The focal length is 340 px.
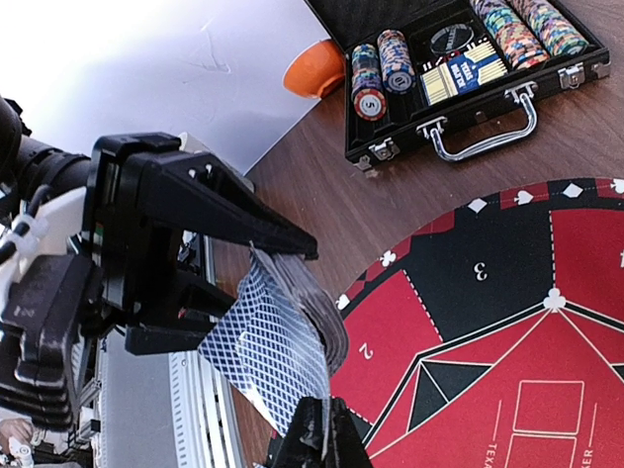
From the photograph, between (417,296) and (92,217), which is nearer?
(92,217)

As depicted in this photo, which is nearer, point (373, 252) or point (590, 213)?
point (590, 213)

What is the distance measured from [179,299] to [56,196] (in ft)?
0.275

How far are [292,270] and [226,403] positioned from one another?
1.021 feet

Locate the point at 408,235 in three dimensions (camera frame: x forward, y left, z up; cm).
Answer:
(30.0, -8.9, -0.2)

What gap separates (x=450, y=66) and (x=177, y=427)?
0.578 metres

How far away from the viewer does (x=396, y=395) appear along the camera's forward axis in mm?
239

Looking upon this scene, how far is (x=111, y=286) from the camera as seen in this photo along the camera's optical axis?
0.422 feet

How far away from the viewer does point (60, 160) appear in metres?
0.137

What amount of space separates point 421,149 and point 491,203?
0.106 meters

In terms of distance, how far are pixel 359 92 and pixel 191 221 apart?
0.316 metres

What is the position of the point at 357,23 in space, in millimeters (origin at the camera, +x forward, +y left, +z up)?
(422, -65, 307)

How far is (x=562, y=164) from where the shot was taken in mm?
220

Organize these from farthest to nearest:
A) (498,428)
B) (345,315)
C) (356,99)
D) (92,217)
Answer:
1. (356,99)
2. (345,315)
3. (498,428)
4. (92,217)

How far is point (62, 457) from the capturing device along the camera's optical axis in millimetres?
666

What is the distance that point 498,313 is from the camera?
0.701 feet

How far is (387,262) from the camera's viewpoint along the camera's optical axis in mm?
301

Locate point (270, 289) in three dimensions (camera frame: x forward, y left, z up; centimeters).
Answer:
(13.0, 1.6, -2.2)

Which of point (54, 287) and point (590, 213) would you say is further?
point (590, 213)

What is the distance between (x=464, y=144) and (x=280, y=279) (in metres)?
0.255

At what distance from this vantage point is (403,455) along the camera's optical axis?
21.1cm

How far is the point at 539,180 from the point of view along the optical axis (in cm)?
23.0

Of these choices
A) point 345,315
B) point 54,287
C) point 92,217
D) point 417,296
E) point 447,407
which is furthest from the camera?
point 345,315
